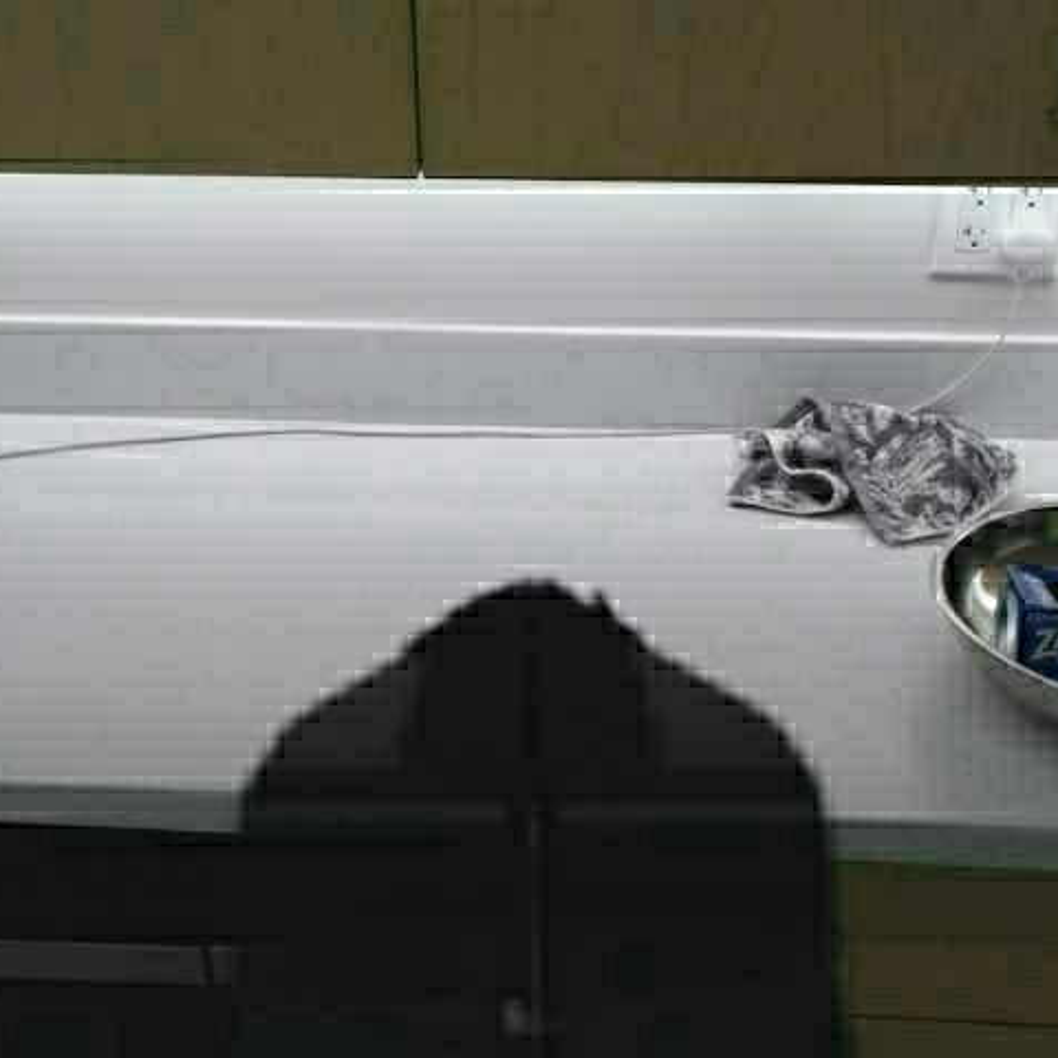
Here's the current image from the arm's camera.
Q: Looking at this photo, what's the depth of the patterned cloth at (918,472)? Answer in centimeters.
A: 114.0 centimeters
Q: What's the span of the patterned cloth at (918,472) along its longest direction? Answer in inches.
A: 8.0 inches
